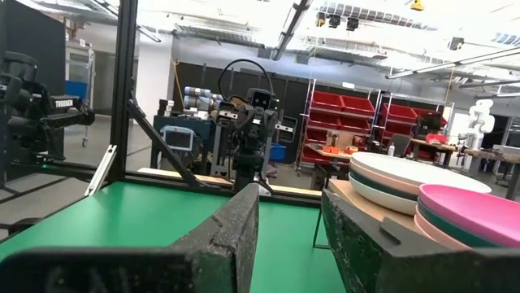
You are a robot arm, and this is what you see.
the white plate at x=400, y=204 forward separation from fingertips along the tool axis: 20.0 centimetres
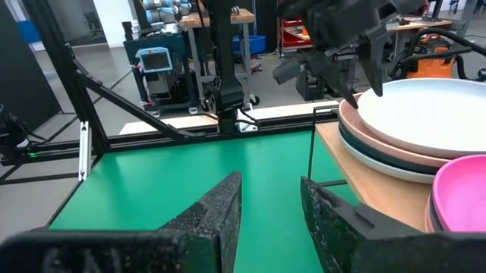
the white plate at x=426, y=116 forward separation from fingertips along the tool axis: 22.5 centimetres
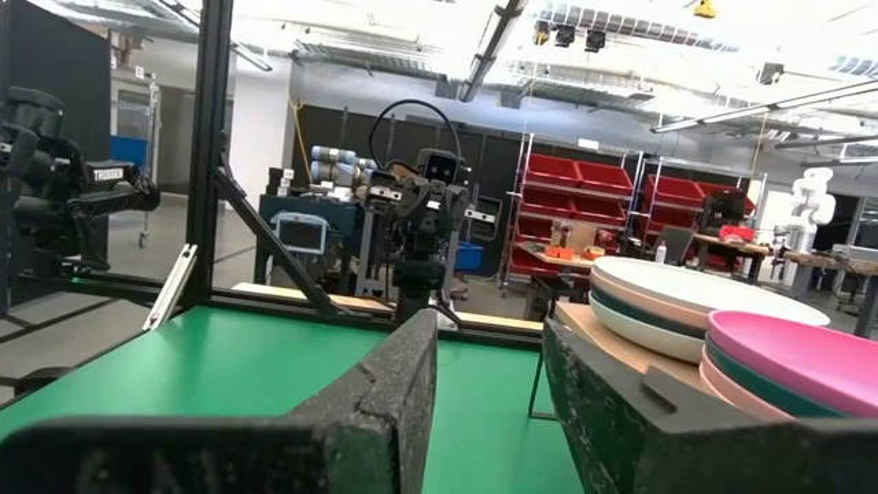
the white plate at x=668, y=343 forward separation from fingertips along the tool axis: 20.5 centimetres
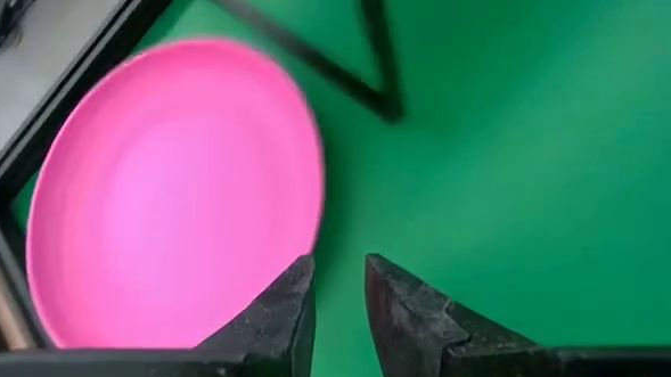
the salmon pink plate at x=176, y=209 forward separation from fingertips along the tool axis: 12.5 centimetres
